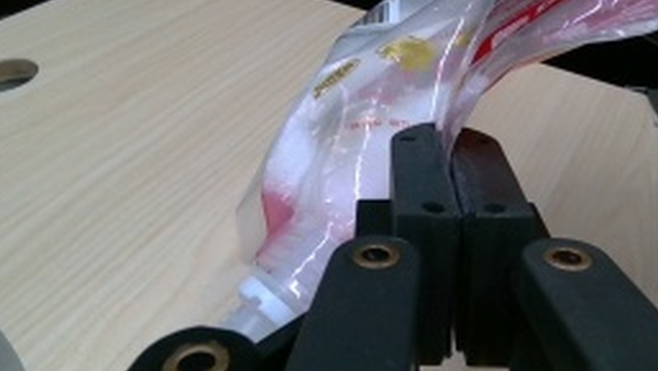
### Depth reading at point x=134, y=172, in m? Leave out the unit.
0.369

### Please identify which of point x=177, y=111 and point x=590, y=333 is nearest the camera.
point x=590, y=333

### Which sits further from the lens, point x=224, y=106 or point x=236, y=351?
point x=224, y=106

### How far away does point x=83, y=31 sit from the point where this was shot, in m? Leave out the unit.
0.509

